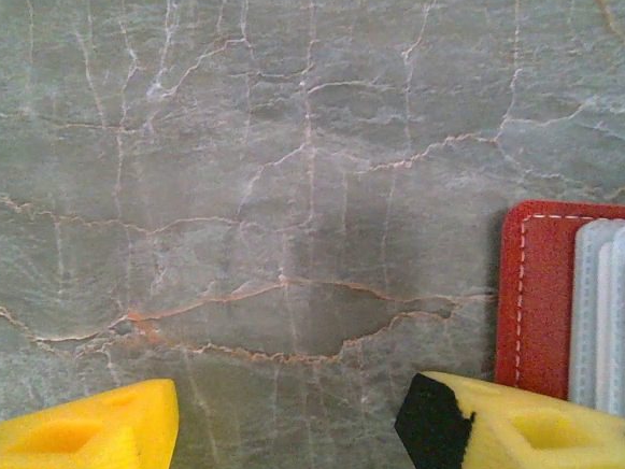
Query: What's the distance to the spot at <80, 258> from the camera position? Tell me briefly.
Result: Roughly 9.9 cm.
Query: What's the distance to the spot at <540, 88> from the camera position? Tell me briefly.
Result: Roughly 9.3 cm.
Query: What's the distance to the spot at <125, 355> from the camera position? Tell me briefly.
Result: Roughly 9.7 cm.
